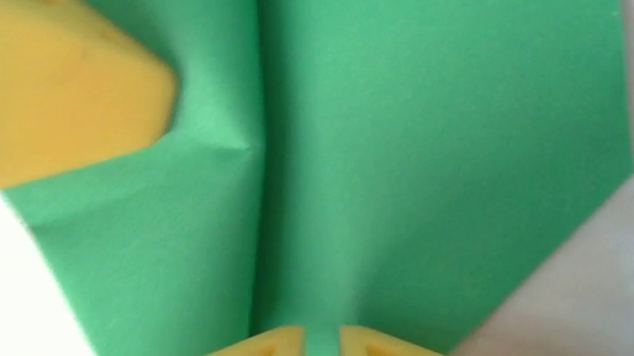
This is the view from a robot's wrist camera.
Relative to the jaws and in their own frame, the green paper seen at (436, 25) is 0.02 meters to the right, 0.06 meters up and 0.02 meters forward.
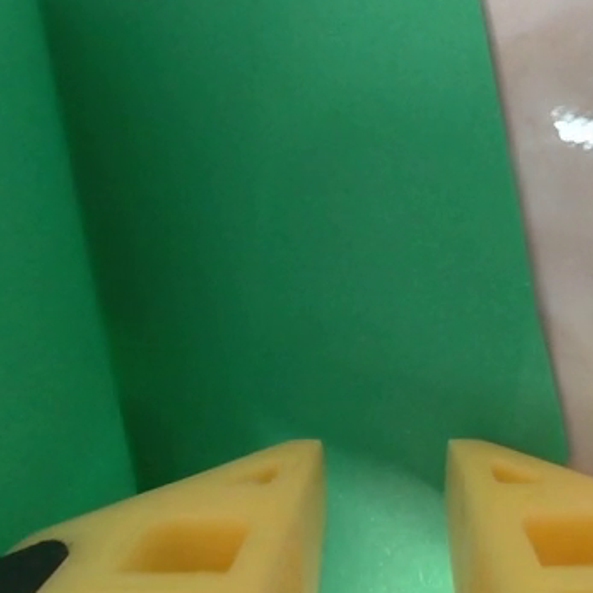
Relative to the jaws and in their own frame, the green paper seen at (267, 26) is 0.02 meters to the left, 0.05 meters up and 0.04 meters forward.
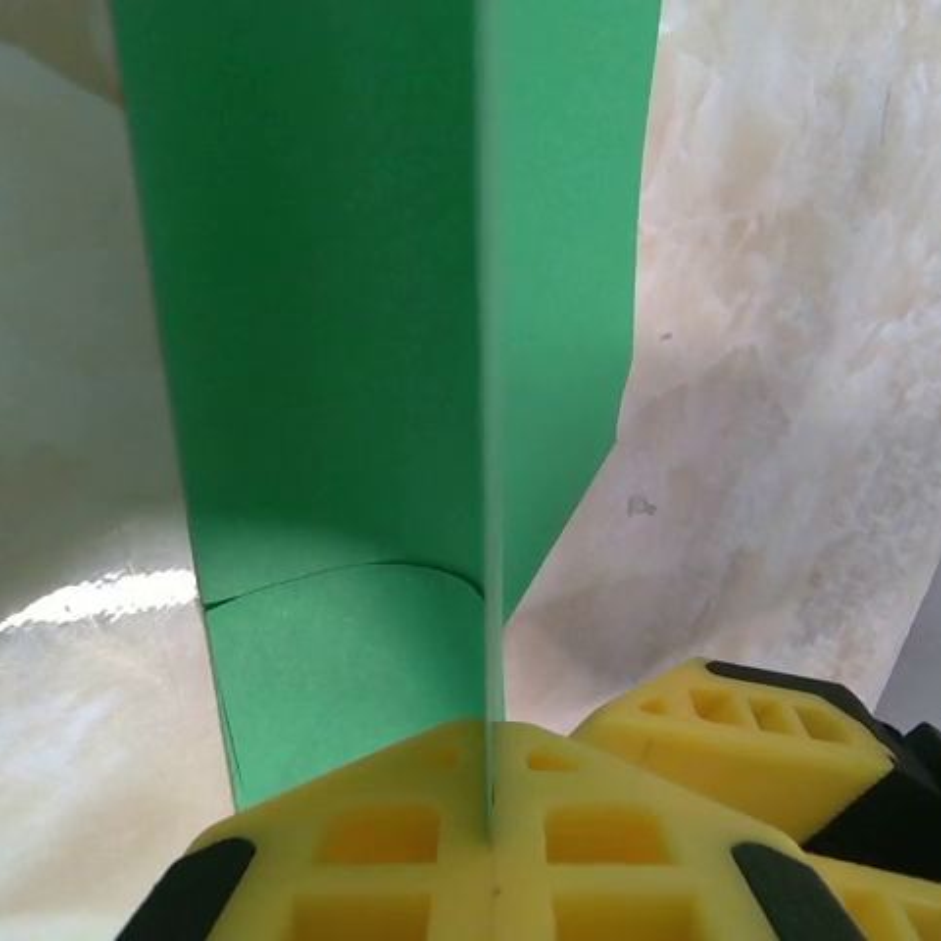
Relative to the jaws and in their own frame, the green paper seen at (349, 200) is 0.02 meters to the left, 0.06 meters up and 0.04 meters forward.
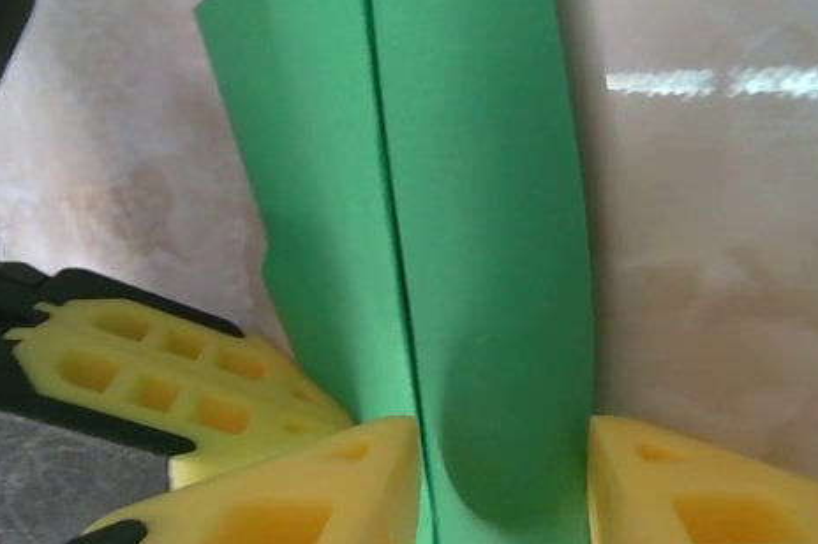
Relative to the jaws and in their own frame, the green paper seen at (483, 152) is 0.00 meters to the left, 0.04 meters up and 0.02 meters forward.
